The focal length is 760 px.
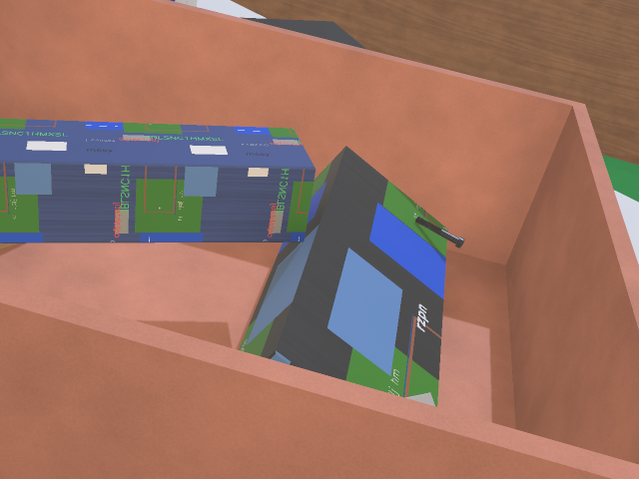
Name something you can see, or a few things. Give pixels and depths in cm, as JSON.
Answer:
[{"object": "bolt", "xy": [441, 233], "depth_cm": 43.7}, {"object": "box", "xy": [93, 182], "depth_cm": 33.0}]

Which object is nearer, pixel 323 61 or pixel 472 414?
pixel 472 414

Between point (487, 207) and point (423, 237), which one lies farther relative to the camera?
point (487, 207)

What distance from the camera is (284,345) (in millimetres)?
295

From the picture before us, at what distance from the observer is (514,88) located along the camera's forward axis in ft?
1.512

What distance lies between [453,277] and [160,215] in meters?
0.218

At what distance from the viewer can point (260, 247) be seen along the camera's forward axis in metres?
0.475

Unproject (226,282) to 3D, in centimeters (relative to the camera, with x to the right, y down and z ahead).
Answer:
(-5.4, 2.5, 43.9)

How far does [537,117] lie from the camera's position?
0.462m

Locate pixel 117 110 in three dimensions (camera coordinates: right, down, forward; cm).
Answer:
(-13.6, -8.7, 50.7)

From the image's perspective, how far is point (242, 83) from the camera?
19.00 inches

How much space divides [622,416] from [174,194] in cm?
20.3

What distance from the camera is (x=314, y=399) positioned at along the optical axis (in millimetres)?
214

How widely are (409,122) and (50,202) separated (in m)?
0.235

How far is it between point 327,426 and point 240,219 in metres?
0.158

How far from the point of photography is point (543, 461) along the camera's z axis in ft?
0.693

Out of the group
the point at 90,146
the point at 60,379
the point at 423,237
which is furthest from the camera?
the point at 423,237

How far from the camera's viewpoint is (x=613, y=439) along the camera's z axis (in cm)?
26.9
